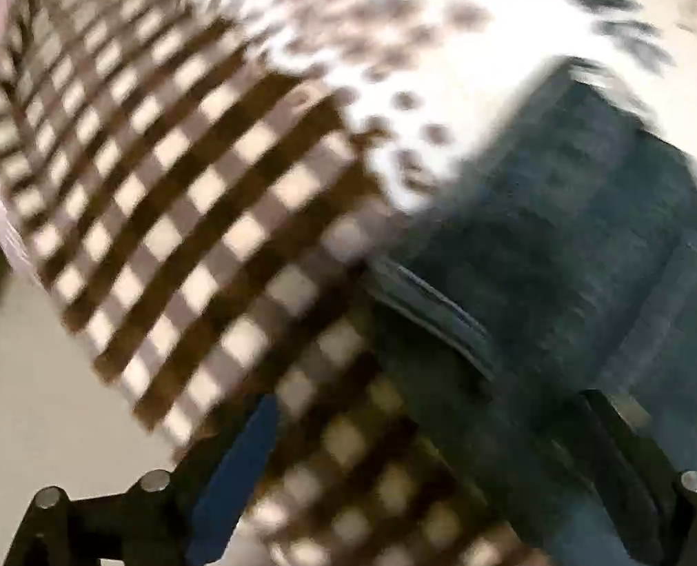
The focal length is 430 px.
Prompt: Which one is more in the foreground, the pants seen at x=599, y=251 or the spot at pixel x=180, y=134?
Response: The pants seen at x=599, y=251

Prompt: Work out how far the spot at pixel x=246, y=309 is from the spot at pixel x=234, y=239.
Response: 2.9 cm

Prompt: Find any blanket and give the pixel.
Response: x=198, y=194

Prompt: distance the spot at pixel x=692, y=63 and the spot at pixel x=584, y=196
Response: 17.8 cm

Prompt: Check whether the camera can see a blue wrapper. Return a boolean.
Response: False

